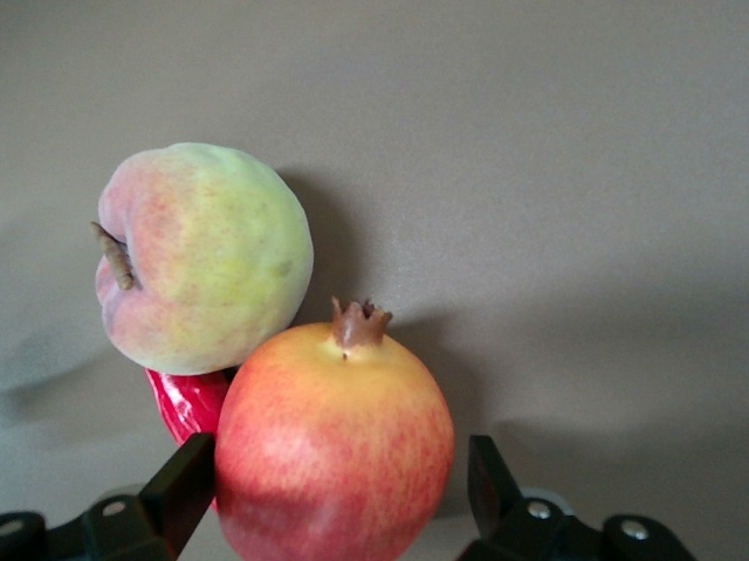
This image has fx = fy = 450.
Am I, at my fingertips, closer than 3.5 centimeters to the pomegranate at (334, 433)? no
